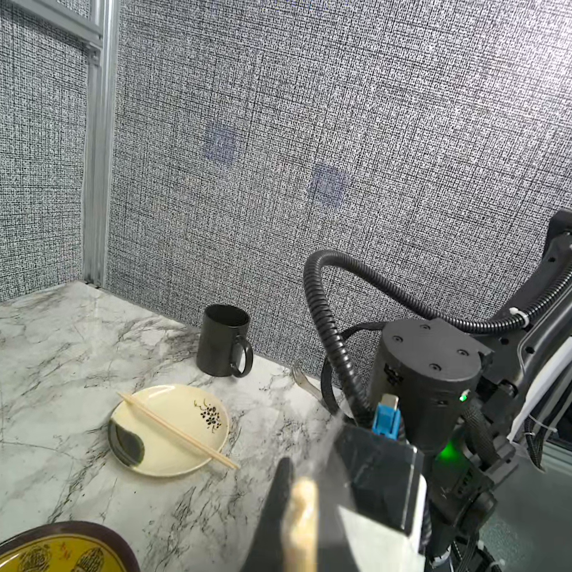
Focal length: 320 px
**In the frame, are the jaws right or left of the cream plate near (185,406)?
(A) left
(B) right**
B

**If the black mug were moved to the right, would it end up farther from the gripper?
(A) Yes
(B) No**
B

